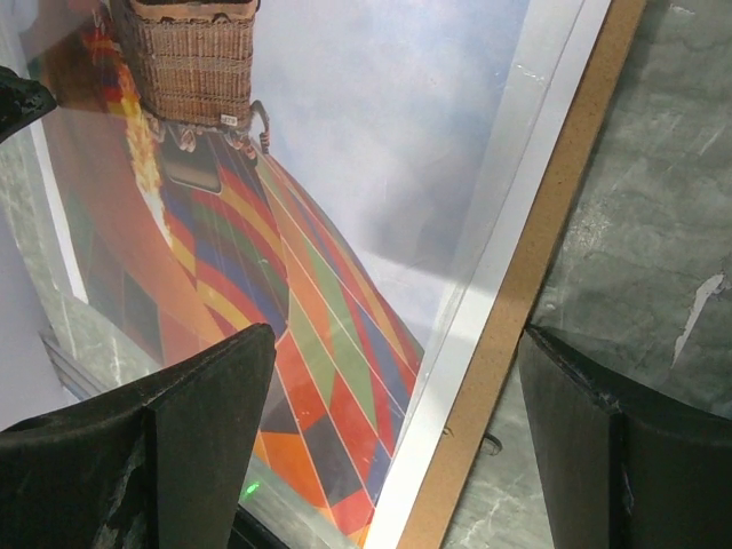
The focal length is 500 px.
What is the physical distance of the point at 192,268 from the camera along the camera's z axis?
0.26 meters

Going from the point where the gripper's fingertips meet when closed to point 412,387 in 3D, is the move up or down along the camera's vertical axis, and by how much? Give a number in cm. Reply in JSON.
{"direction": "down", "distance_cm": 2.5}

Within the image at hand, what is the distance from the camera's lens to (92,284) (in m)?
0.38

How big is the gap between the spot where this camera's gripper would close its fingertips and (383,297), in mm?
31

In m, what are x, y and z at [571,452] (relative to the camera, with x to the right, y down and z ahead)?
(0.042, 0.036, 0.096)

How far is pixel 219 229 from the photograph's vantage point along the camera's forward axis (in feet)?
0.76

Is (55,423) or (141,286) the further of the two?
(141,286)

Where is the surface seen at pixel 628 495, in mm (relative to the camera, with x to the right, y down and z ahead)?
(39, 33, 70)

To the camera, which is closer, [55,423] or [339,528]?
[55,423]

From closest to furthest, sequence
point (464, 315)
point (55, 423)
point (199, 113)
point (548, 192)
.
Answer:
point (55, 423)
point (548, 192)
point (464, 315)
point (199, 113)

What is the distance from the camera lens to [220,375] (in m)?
0.11

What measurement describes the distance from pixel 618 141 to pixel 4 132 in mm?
280

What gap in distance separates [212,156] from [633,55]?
0.533 feet

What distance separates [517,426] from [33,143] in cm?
34.4

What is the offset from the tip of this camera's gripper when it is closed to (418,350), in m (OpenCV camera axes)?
(0.009, 0.009, 0.028)

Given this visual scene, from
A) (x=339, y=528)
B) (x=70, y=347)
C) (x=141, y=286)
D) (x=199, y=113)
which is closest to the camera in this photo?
(x=199, y=113)

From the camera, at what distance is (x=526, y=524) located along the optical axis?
18.7cm

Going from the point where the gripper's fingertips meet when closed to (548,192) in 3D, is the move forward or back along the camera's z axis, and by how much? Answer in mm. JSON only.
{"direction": "back", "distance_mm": 27}

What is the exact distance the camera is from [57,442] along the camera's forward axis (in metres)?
0.07

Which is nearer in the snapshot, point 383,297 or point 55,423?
point 55,423

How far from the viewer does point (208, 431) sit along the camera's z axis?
10.6 cm

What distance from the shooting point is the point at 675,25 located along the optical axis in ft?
0.30

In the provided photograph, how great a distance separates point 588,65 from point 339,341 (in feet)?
0.46

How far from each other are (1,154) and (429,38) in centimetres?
39.1

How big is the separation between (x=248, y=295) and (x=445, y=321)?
0.11 meters

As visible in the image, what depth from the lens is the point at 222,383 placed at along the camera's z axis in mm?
113

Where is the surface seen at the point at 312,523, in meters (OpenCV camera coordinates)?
(-0.033, 0.157, 0.317)
